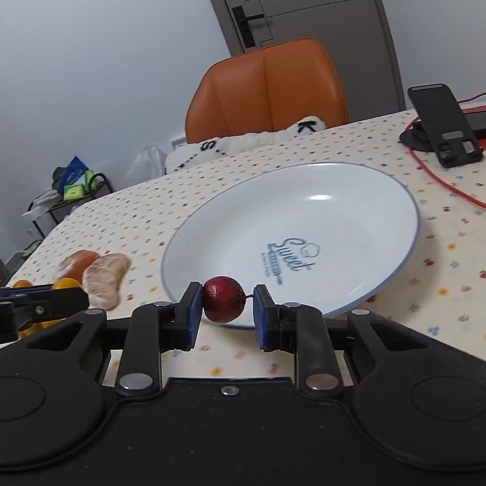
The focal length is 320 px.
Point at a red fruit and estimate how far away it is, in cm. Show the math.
Position in the image: (223, 304)
Opposite edges: (224, 276), (225, 323)
Span in the image = √((225 - 224)² + (323 - 276)²) = 47 px
Physical span ≈ 2.1 cm
Depth = focal length × physical span / span in the image = 320 × 2.1 / 47 = 14.3 cm
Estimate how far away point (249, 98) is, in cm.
84.7
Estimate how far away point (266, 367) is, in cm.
18.5
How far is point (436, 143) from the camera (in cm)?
30.3
